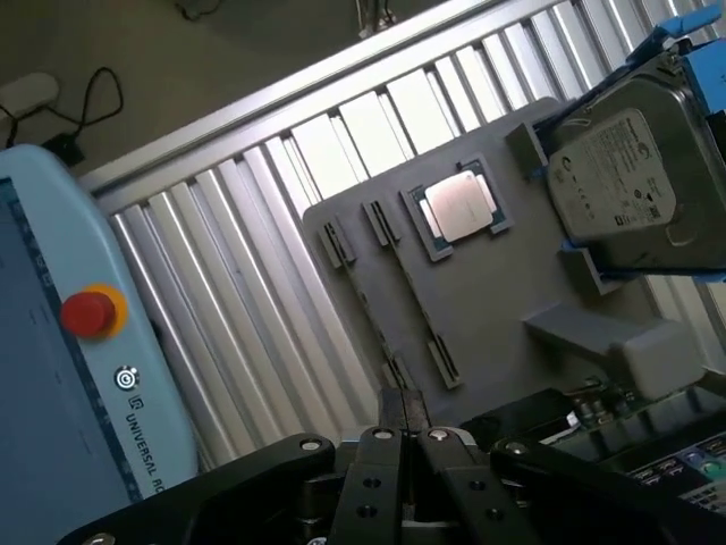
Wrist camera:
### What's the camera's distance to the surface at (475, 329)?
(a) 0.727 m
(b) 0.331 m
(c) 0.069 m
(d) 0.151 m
(b) 0.331 m

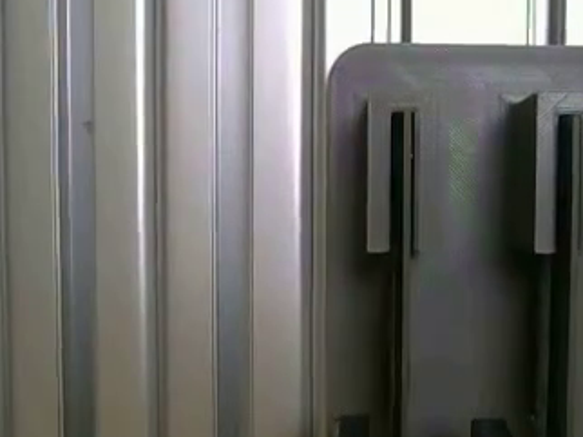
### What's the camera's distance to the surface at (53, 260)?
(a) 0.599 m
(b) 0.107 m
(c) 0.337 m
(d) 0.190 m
(d) 0.190 m

